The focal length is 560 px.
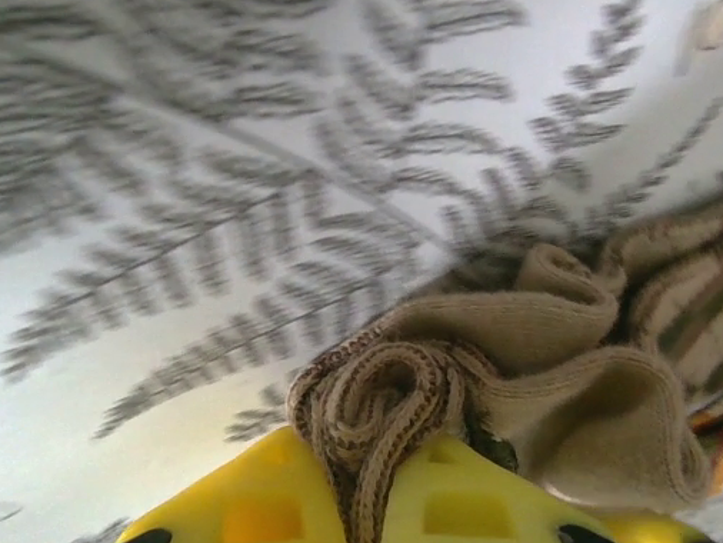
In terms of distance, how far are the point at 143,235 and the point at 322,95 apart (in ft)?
0.086

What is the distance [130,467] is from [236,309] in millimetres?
36

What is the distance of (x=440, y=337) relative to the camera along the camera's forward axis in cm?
9.4

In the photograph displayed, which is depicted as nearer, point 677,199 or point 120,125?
point 120,125

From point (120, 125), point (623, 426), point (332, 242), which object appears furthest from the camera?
point (623, 426)

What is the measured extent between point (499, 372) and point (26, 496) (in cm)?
7.7

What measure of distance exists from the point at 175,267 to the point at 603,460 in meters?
0.080

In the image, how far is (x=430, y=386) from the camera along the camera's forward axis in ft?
0.272

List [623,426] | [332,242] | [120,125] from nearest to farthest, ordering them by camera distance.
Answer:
[120,125], [332,242], [623,426]

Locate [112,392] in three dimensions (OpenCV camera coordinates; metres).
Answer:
(-0.035, 0.017, 0.078)

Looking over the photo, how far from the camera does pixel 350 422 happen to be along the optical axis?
0.082m

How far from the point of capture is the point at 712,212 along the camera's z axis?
10.9 cm

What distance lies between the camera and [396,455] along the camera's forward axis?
8.0 centimetres

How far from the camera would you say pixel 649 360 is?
0.308ft

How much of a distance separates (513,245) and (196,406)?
0.058 meters

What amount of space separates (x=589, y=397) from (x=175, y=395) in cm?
7.1

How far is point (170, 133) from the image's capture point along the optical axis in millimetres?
58

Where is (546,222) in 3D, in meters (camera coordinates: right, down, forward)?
(0.031, -0.008, 0.094)

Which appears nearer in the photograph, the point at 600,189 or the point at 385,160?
the point at 385,160

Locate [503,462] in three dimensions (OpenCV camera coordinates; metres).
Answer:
(0.023, 0.031, 0.092)

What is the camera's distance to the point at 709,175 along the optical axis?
4.17 inches

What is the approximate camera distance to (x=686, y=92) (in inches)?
3.45

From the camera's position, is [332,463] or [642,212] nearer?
[332,463]
